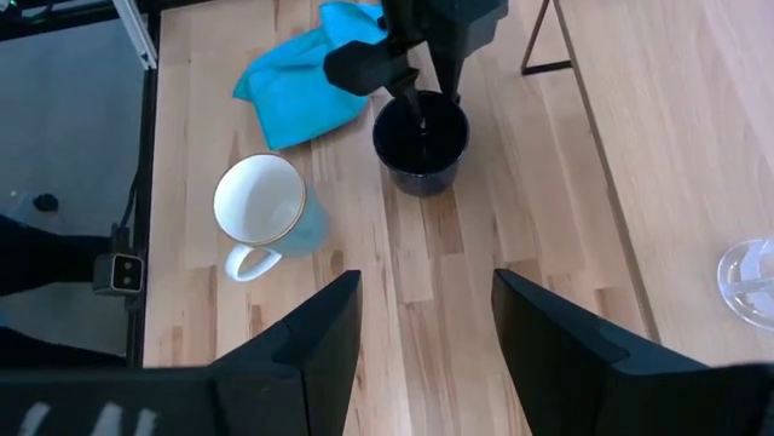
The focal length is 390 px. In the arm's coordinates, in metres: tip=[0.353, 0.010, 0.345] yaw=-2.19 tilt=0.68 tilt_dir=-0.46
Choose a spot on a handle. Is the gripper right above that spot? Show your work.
Handle: at (240, 250)
Going straight down, the gripper lands at: (443, 331)
Error right in the picture ≈ -0.201 m
Error up in the picture ≈ 0.073 m
Picture right, in the arm's axes = (cos(yaw), sin(yaw)) = (cos(-2.19), sin(-2.19)) = (-0.580, -0.814)
Picture up, in the arm's axes = (-sin(yaw), cos(yaw)) = (0.814, -0.580)
Move = error right × picture right + error up × picture up = -0.201 × (-0.580, -0.814) + 0.073 × (0.814, -0.580) = (0.176, 0.121) m
Goal = tip + move = (0.353, 0.010) + (0.176, 0.121) = (0.529, 0.131) m
Length of the move = √(0.176² + 0.121²) = 0.214 m
Lined up (within 0.02 m)? 0.214 ≥ 0.02, so no
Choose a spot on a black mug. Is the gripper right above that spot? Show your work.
Black mug: at (420, 151)
Going straight down, the gripper lands at: (443, 331)
Error right in the picture ≈ -0.019 m
Error up in the picture ≈ 0.189 m
Picture right, in the arm's axes = (cos(yaw), sin(yaw)) = (cos(-2.19), sin(-2.19)) = (-0.580, -0.814)
Picture up, in the arm's axes = (-sin(yaw), cos(yaw)) = (0.814, -0.580)
Move = error right × picture right + error up × picture up = -0.019 × (-0.580, -0.814) + 0.189 × (0.814, -0.580) = (0.165, -0.094) m
Goal = tip + move = (0.353, 0.010) + (0.165, -0.094) = (0.518, -0.084) m
Length of the move = √(0.165² + (-0.094)²) = 0.190 m
Lined up (within 0.02 m)? 0.190 ≥ 0.02, so no
